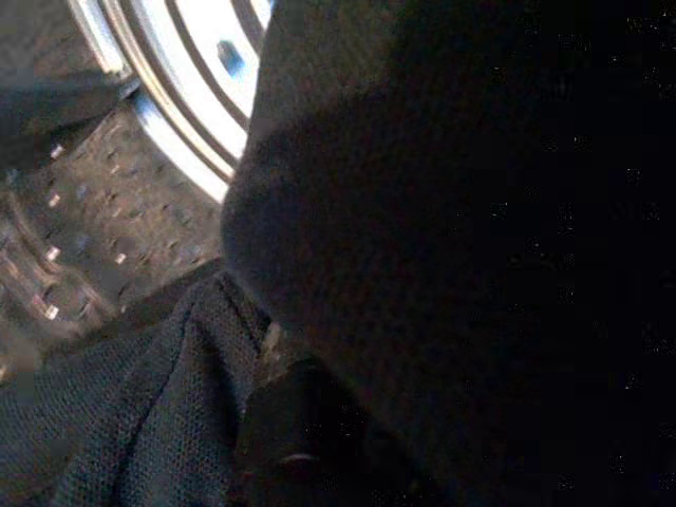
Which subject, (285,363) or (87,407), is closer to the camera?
(285,363)

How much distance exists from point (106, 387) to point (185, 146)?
0.991 ft

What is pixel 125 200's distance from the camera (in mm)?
313

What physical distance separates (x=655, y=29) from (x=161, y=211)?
1.035ft

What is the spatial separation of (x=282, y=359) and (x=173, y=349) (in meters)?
0.034

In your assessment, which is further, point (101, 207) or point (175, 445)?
point (101, 207)

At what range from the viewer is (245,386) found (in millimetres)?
81

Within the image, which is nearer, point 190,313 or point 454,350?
point 454,350

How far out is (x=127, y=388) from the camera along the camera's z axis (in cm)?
8.2

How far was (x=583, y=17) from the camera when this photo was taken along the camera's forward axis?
66 millimetres

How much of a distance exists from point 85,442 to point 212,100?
1.084 ft

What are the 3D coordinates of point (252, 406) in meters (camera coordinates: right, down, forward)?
(-0.013, 0.024, 0.065)

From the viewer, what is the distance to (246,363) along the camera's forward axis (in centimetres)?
8.3

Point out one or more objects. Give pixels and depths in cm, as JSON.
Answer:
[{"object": "perforated metal drum", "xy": [96, 180], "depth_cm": 30.9}]

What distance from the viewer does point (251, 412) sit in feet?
0.213

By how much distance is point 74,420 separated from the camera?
0.291 ft

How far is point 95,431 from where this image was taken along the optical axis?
0.076m

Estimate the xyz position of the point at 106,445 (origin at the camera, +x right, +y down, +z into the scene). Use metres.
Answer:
(-0.041, 0.035, 0.076)
